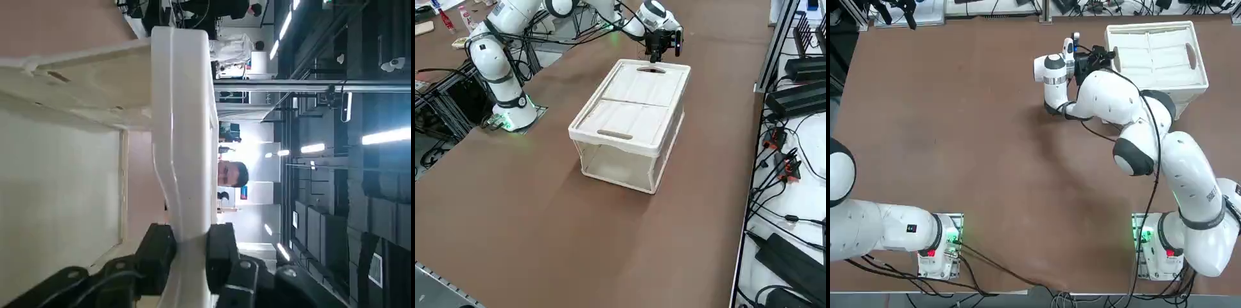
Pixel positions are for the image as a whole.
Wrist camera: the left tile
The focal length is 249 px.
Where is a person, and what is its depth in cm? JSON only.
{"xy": [232, 173], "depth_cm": 159.0}
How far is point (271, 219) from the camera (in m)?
6.72
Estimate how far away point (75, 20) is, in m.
0.40
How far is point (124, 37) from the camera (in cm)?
60.5
